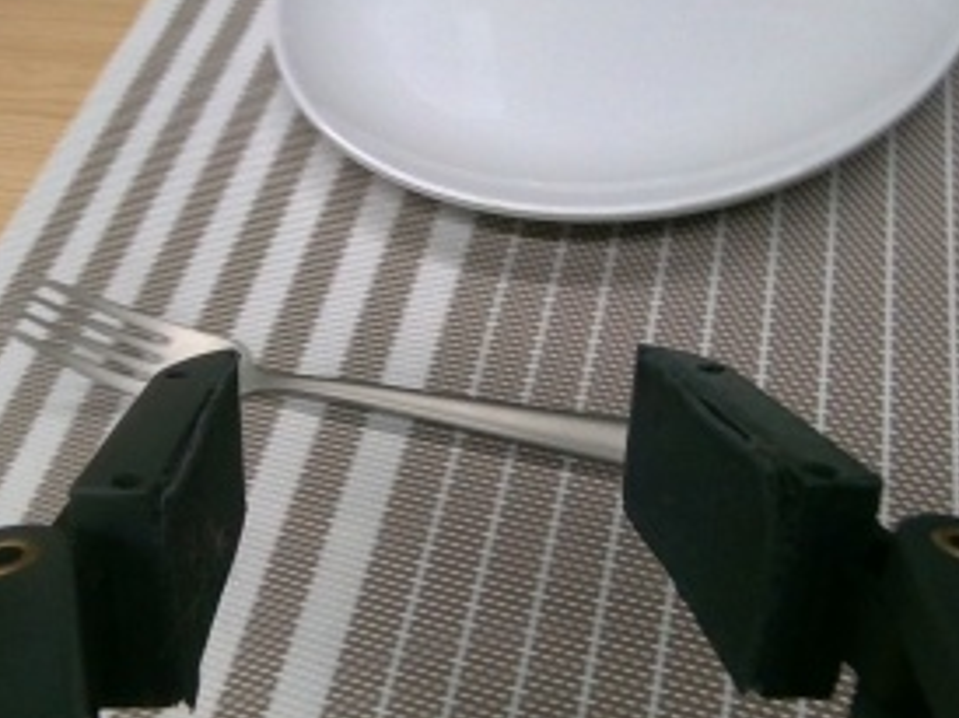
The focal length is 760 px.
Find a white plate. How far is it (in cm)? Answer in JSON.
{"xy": [568, 75], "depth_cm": 23.0}
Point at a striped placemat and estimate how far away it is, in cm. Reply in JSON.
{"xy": [453, 628], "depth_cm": 16.2}
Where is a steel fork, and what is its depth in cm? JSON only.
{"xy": [145, 341], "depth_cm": 21.1}
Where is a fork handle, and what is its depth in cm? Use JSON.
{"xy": [589, 436], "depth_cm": 17.7}
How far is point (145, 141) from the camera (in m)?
0.255
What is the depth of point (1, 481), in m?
0.201
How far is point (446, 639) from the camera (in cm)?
16.2
